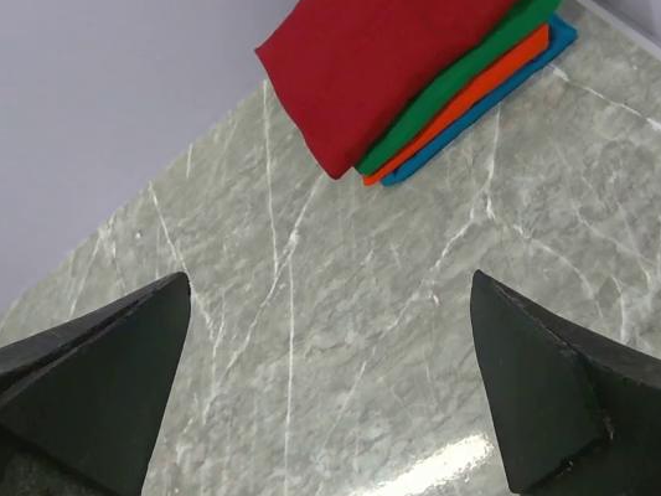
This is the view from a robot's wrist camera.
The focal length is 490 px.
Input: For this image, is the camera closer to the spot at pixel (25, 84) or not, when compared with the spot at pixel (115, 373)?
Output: No
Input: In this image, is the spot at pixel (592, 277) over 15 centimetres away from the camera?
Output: Yes
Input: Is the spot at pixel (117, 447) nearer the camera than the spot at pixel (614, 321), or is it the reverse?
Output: The spot at pixel (117, 447)
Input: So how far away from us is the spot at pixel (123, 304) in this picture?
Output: 11.6 centimetres
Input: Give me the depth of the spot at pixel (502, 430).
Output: 11.8 centimetres
